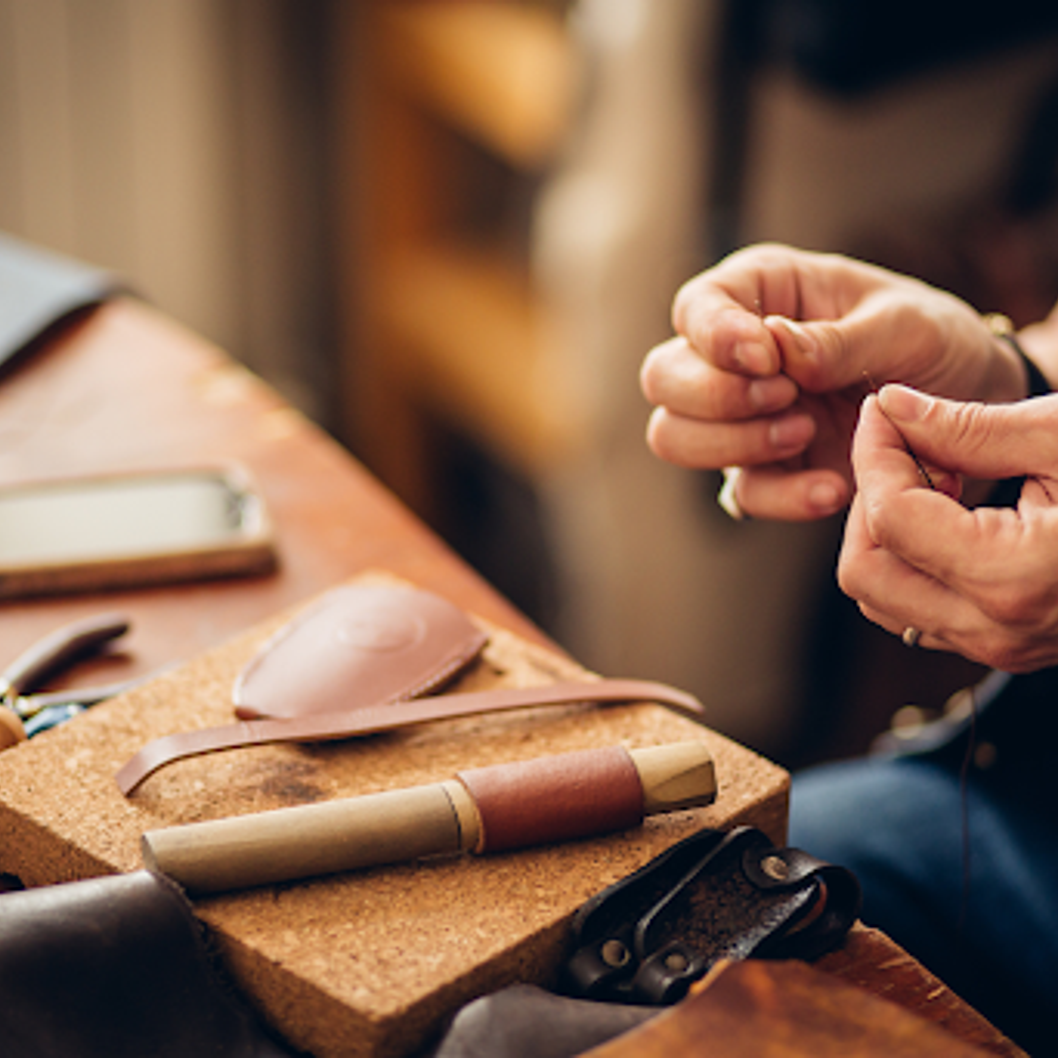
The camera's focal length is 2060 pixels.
- From the camera, how far is the wooden handled tool @ (437, 818) (centimeters)?
= 61.0
- From the camera, how far is the point at (471, 898) (centimeters)?
= 60.4
- From the camera, how far is the leather cord (centimeters)?
= 66.5
- From the camera, how far is the pink leather piece (centimeters)?
= 70.2
- From the camera, how far is the point at (75, 808) (centimeters)?
= 63.5
- From the camera, how far is the point at (199, 877) (centimeters)?
= 59.5
- Is the point at (419, 651) less than 30cm from the camera? True or false?
= False.
